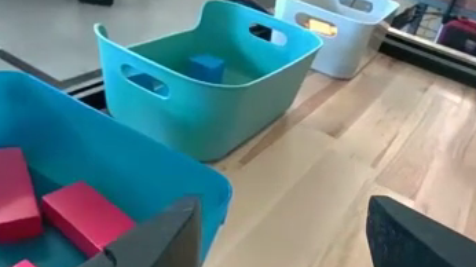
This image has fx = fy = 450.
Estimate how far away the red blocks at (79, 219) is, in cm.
27.5
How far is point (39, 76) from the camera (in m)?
2.164
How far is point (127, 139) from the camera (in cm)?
26.6
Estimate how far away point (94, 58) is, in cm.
241.2
